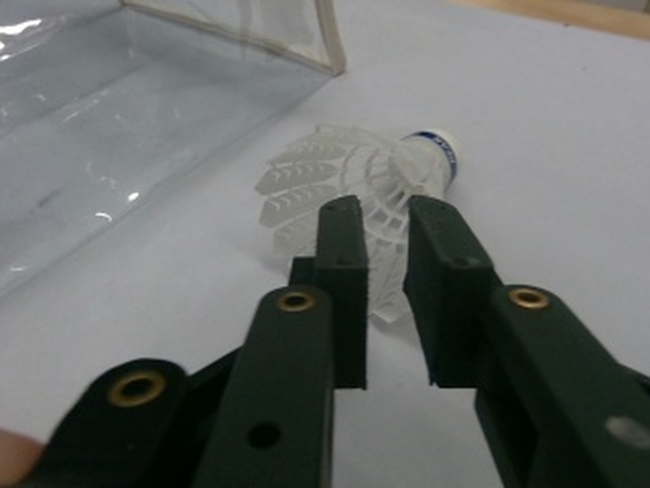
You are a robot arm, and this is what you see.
> Pixel [559, 163] — depth in centimeters?
about 18.5 centimeters
> closest to cam between pixel [498, 210] and pixel [78, 92]?
pixel [498, 210]
> Check whether the distance from the camera to pixel [49, 399] exceeds 9 centimeters.
yes
> Where along the depth axis is the white worktop seen at [612, 184], counting from the camera in centimeters?
about 17.4 centimeters
> For this image, determine the depth of pixel [222, 151]. (in centimeters)
about 20.9 centimeters
> Range to pixel [539, 184] in centimeters?
about 17.8 centimeters
